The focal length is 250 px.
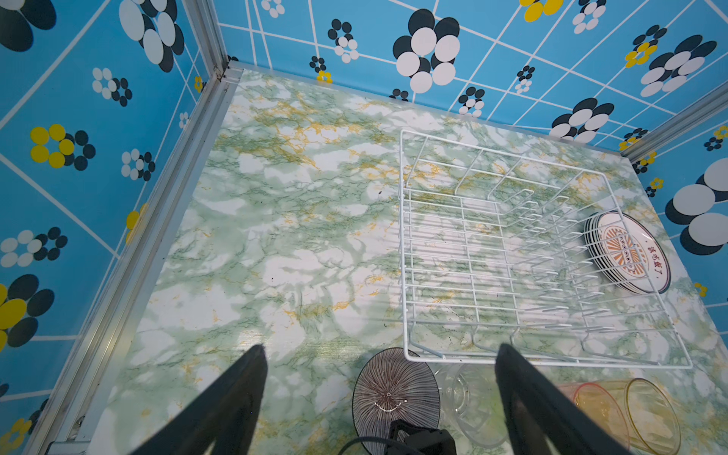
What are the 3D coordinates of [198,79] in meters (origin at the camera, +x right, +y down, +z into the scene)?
(-0.392, -0.263, 0.548)

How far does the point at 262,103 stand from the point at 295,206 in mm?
241

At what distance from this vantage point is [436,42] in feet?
1.850

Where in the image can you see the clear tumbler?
(468, 398)

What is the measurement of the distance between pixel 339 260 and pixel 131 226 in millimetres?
338

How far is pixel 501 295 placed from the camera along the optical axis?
47.8 centimetres

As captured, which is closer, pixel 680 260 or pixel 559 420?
pixel 559 420

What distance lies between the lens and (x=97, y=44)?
1.056 ft

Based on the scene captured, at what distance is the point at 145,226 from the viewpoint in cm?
41.4

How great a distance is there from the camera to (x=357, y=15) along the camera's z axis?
0.521 meters

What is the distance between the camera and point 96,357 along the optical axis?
32.9cm

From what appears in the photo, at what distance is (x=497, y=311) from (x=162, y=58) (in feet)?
2.349

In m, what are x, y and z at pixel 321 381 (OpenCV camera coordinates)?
(-0.082, 0.222, 0.355)

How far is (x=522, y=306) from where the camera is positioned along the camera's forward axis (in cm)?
47.9

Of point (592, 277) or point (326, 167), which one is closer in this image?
point (326, 167)

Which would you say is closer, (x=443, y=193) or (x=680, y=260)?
(x=443, y=193)

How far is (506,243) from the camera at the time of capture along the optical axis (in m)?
0.534

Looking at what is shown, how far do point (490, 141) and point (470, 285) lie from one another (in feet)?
1.212
